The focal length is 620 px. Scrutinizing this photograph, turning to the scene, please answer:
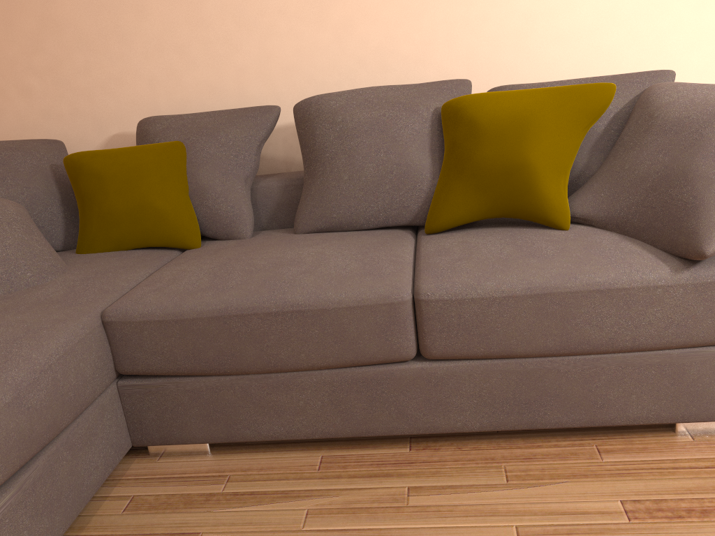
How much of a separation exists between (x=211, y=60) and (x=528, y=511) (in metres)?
2.52

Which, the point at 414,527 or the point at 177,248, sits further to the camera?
the point at 177,248

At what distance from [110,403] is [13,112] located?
208 cm

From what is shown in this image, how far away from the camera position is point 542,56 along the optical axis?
293 cm

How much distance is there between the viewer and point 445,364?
1891 millimetres

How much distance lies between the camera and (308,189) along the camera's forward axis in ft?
8.57

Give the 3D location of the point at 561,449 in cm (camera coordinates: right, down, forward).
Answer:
(63, 56, 190)

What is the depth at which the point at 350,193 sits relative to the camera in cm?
249

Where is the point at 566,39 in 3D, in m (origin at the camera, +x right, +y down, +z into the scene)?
(0.98, -1.07, 2.90)

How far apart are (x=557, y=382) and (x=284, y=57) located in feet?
6.77

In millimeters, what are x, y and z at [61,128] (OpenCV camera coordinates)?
(-1570, -743, 3288)

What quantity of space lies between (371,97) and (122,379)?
1460 mm

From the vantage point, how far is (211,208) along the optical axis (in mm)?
2674

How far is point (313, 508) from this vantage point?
70.0 inches

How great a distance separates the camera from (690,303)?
5.71 feet

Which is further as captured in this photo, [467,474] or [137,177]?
[137,177]

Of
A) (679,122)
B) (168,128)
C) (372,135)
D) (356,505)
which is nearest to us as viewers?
(356,505)

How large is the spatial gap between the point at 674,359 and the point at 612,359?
0.17 metres

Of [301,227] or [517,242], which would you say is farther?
[301,227]

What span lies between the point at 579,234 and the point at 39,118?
9.19 ft

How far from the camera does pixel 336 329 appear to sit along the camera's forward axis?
1879mm

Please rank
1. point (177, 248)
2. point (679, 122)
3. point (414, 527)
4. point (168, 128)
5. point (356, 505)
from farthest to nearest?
point (168, 128)
point (177, 248)
point (679, 122)
point (356, 505)
point (414, 527)

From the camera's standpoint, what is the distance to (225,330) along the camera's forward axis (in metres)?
1.92
